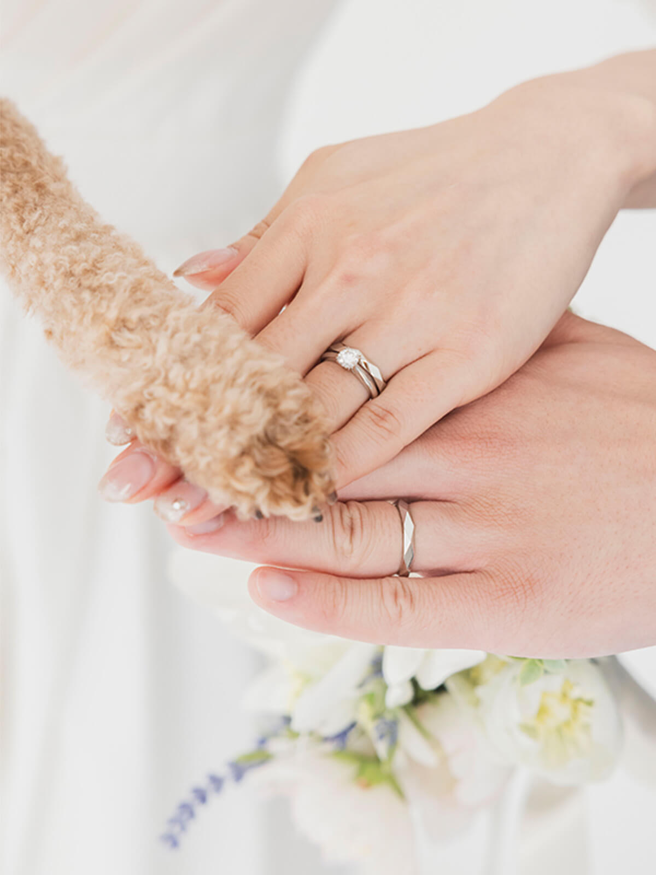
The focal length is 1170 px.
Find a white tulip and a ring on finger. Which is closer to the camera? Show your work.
White tulip: at (555, 721), depth ≈ 34.8 cm
Ring on finger: at (406, 536), depth ≈ 29.8 cm
Compare the depths: 29.8 < 34.8
Closer to the camera: ring on finger
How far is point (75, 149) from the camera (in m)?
0.446
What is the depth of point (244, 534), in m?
0.279
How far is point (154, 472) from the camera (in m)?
0.255
